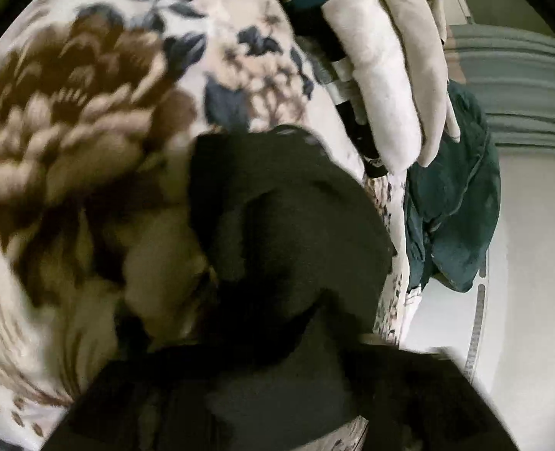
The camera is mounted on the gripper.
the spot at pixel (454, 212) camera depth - 59cm
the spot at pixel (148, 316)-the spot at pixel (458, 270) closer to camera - The spot at pixel (148, 316)
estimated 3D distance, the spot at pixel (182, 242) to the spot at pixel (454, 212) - 77cm
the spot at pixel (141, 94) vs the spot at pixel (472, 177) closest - The spot at pixel (141, 94)
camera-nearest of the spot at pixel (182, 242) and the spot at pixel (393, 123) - The spot at pixel (182, 242)
